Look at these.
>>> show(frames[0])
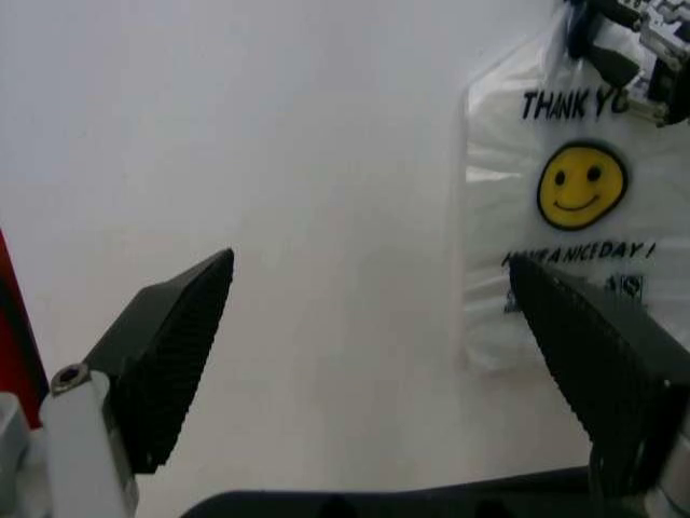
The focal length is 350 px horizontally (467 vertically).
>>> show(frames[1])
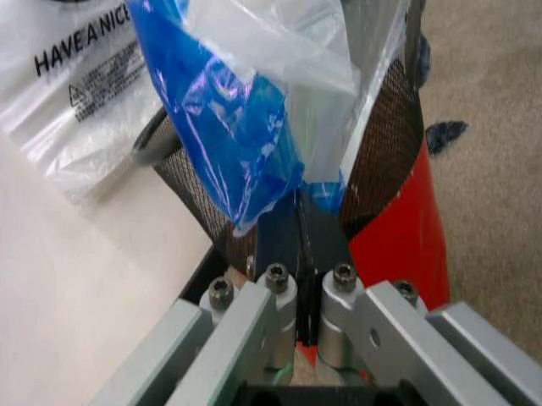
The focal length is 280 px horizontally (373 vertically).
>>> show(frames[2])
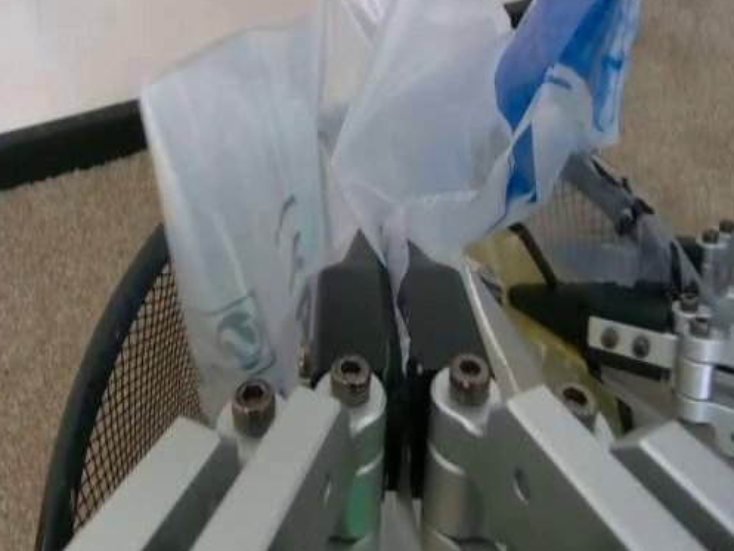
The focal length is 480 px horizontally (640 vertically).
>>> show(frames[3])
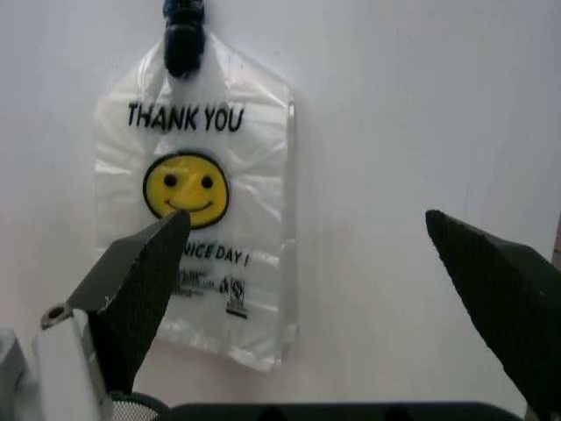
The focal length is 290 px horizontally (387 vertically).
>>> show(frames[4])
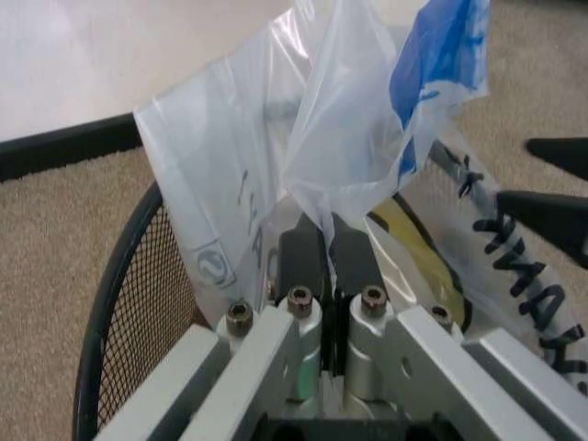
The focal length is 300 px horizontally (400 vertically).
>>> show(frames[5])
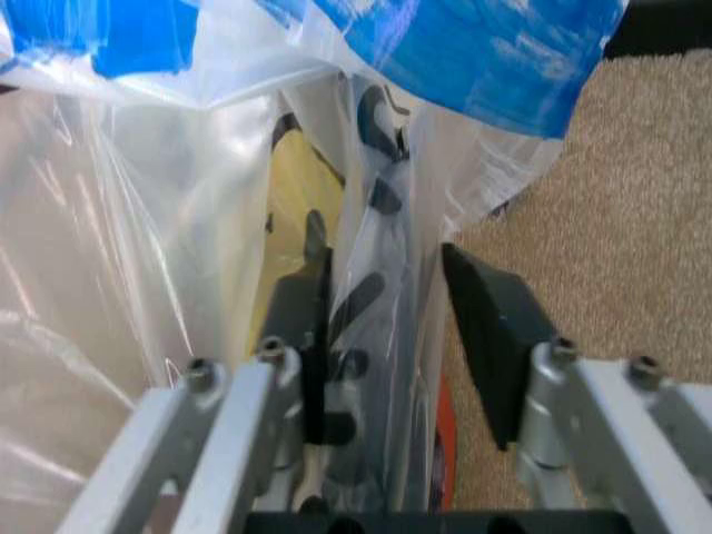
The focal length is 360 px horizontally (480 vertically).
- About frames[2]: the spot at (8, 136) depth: 391 millimetres.
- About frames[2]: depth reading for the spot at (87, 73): 383 millimetres.
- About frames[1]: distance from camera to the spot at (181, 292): 470 millimetres.
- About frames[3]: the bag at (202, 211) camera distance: 429 millimetres.
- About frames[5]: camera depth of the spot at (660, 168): 305 millimetres.
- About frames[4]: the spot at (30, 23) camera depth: 305 millimetres.
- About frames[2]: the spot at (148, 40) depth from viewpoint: 384 millimetres.
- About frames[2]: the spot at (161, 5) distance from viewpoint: 369 millimetres.
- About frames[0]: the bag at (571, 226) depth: 466 millimetres.
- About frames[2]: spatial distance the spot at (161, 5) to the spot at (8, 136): 165 millimetres.
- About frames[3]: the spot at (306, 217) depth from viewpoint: 428 millimetres.
